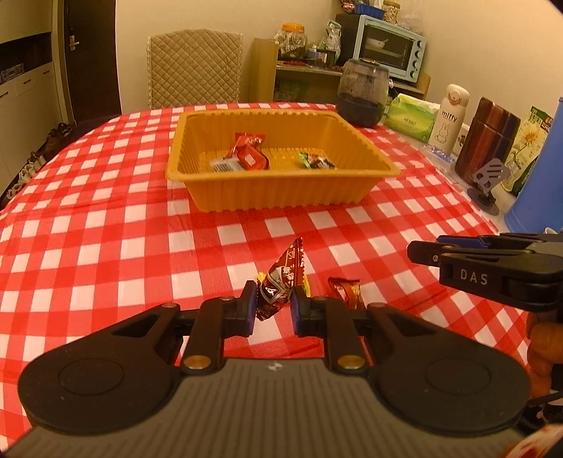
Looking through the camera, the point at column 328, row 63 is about 42.7 inches away.
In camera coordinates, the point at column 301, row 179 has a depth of 11.0 inches.
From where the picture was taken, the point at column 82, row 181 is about 12.9 inches away.
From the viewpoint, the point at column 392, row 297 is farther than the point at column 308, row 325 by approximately 5.6 inches.
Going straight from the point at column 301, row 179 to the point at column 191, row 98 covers 40.0 inches.
